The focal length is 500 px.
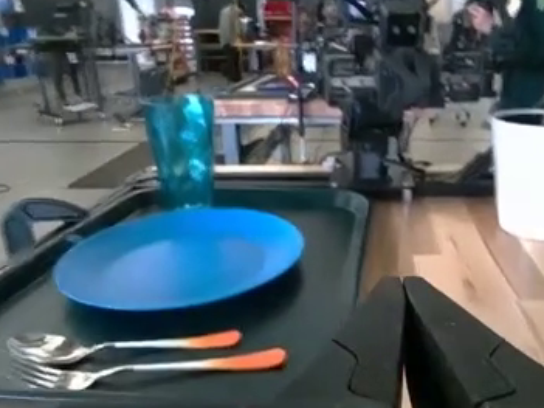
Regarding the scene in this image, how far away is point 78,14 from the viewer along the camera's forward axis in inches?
218.44

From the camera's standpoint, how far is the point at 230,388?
1.206 feet

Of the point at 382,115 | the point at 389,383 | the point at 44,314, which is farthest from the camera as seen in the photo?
the point at 382,115

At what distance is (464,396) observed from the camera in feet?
0.195

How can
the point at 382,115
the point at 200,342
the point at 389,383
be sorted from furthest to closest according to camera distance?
the point at 382,115 > the point at 200,342 > the point at 389,383

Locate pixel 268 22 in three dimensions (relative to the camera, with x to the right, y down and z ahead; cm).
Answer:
(-1.0, -197.0, 556.8)

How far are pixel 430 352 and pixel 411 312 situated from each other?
1.0 centimetres

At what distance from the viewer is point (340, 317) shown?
0.442 metres

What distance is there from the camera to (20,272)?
1.820ft

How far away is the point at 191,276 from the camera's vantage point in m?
0.536

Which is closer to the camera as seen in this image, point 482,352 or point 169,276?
point 482,352

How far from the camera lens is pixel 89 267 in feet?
1.816

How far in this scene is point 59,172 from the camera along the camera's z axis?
409.8cm

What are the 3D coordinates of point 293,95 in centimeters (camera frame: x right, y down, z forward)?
(8.4, -38.3, 179.3)

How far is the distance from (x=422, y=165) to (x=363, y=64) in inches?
10.96

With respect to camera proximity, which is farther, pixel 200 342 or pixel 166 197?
pixel 166 197

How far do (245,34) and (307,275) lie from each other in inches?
214.12

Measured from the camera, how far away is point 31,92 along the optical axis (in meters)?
5.774

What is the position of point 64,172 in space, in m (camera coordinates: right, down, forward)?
(-1.527, -0.231, 4.091)

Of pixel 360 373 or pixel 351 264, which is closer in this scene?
pixel 360 373

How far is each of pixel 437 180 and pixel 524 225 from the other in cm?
18.6

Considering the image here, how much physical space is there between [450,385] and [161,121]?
2.091 feet

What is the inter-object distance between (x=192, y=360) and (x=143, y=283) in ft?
0.499
